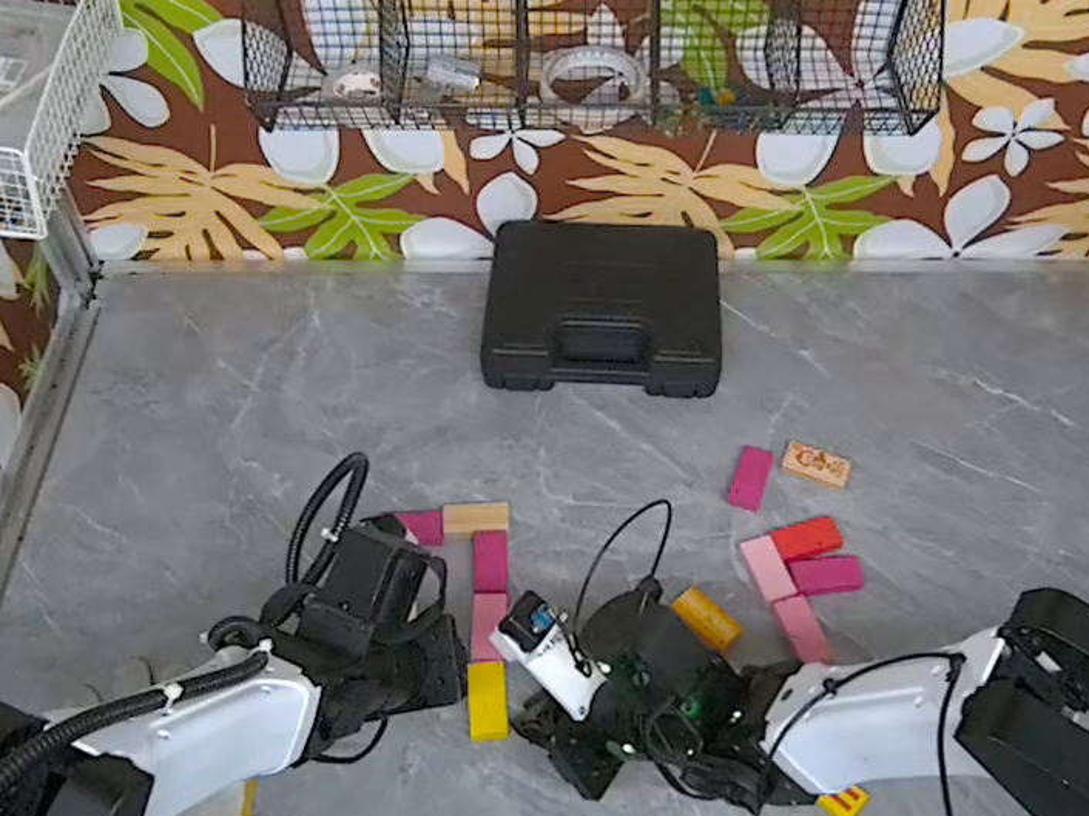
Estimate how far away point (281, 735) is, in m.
0.62
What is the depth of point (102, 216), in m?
1.22
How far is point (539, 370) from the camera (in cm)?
109.2
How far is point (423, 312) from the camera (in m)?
1.20
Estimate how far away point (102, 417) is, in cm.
111.0
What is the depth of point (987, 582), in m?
1.00
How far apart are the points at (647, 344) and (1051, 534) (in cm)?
40.8
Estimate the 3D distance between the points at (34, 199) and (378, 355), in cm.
41.8
